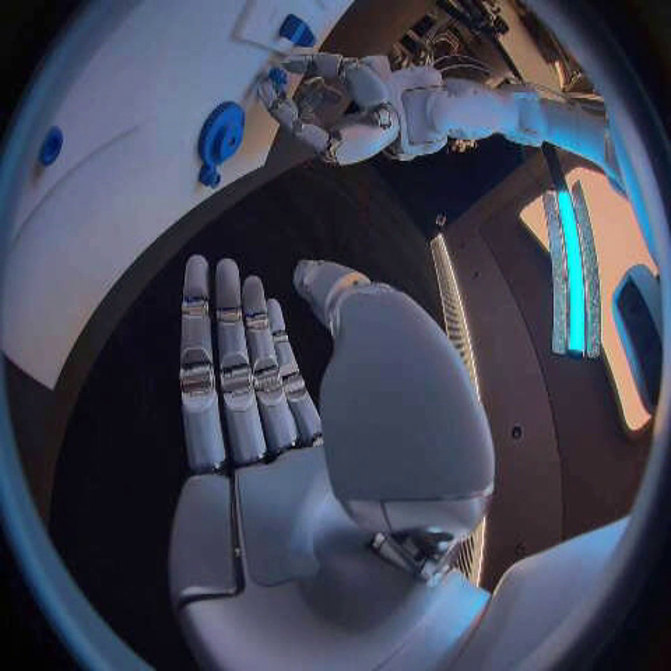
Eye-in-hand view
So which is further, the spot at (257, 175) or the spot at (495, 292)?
The spot at (495, 292).
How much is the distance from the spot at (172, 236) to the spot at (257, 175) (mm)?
215 millimeters.
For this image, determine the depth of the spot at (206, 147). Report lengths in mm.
126 millimeters.
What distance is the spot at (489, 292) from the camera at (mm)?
1573 millimeters.
